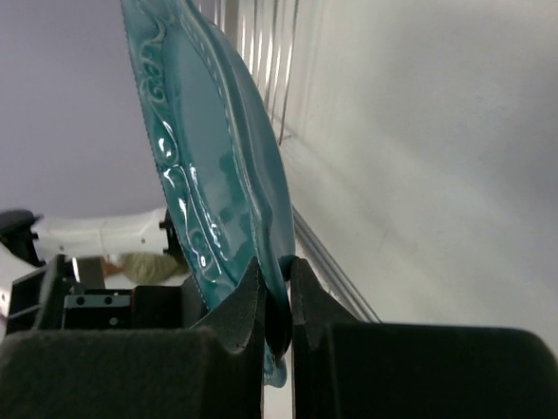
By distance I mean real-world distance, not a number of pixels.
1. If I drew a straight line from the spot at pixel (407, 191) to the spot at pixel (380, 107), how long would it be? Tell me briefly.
They're about 3.3 in apart.
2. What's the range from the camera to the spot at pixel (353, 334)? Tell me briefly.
The spot at pixel (353, 334) sits about 1.3 in away.
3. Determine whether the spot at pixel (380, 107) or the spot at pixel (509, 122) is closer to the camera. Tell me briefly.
the spot at pixel (509, 122)
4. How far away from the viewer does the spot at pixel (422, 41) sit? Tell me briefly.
Estimated at 11.5 in.
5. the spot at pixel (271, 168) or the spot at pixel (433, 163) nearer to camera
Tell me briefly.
The spot at pixel (271, 168).
